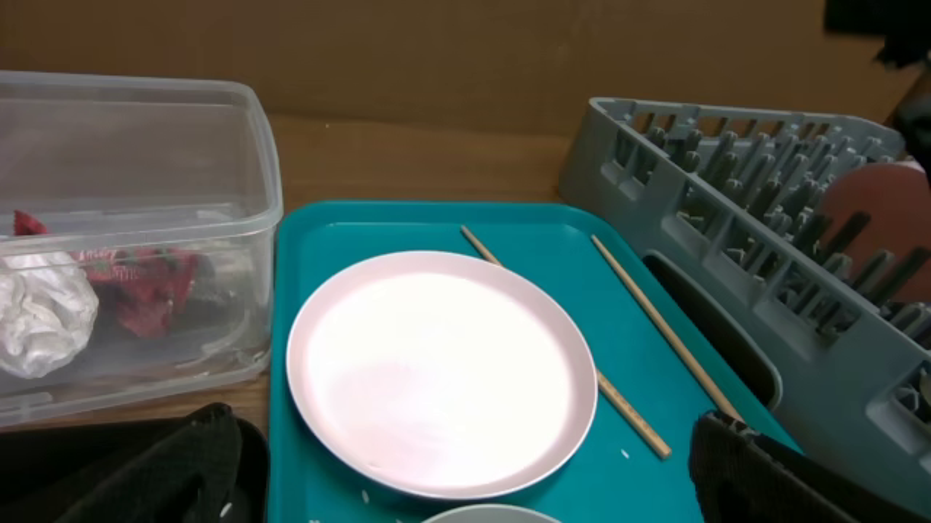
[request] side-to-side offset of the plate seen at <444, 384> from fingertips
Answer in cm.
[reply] 1.3 cm to the left to line up with the plate seen at <444, 384>.
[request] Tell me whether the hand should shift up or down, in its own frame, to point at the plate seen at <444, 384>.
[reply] To aim directly at the plate seen at <444, 384>, the end effector must shift, in its own frame, down.
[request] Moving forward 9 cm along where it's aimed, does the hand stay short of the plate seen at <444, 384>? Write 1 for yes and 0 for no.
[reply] 1
